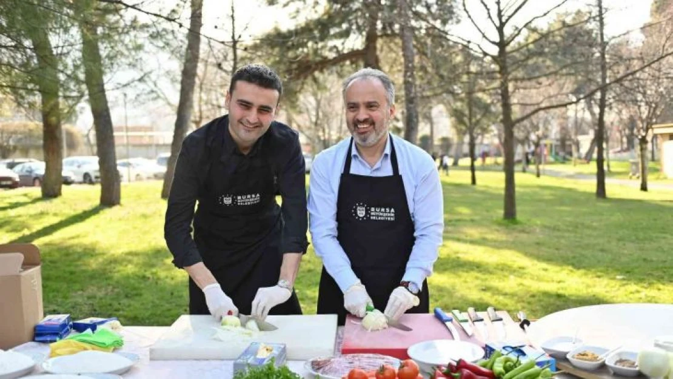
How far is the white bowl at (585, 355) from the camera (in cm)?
196.4
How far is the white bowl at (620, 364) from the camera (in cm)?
191.1
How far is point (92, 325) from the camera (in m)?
2.486
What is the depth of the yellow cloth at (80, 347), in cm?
221.5
